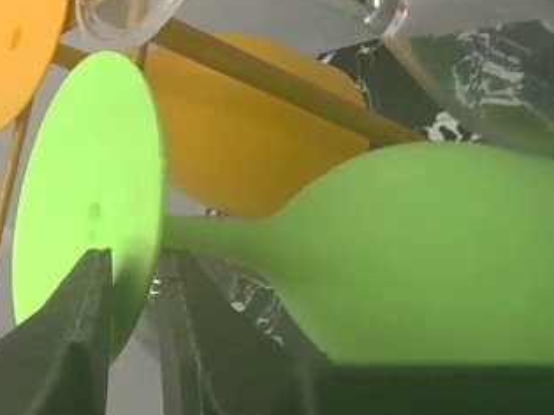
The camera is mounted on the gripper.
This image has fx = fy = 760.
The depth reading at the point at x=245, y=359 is 90 mm.
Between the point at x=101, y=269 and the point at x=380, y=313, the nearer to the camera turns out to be the point at x=101, y=269.
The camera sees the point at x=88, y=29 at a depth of 201 mm.
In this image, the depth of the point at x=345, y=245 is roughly 195 mm.
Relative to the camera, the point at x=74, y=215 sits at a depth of 170 mm.
